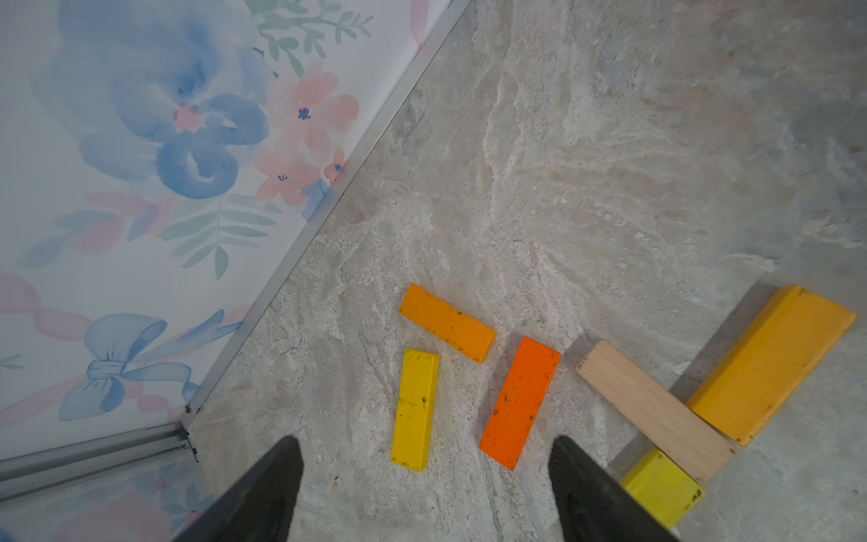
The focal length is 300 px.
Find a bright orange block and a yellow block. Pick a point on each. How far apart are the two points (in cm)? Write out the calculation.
Bright orange block: pixel (531, 373), depth ~ 22.6 cm
Yellow block: pixel (413, 422), depth ~ 25.7 cm
Difference in the image plane ~ 10.1 cm
Depth difference = 25.7 - 22.6 = 3.1 cm
Straight-line distance = sqrt(difference in the image plane**2 + depth difference**2) = sqrt(10.1**2 + 3.1**2) = 10.6 cm
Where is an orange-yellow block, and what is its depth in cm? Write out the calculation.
Position in the image: (468, 335)
Edge pixels: (404, 299), (489, 348)
Span in pixels = sqrt((489 - 404)**2 + (348 - 299)**2) = 98 px
True span ~ 8.5 cm
Depth = focal length * true span / span in pixels = 300 * 8.5 / 98 = 26.0 cm
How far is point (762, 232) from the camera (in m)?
0.196
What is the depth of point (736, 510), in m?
0.182
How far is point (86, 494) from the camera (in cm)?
34.1
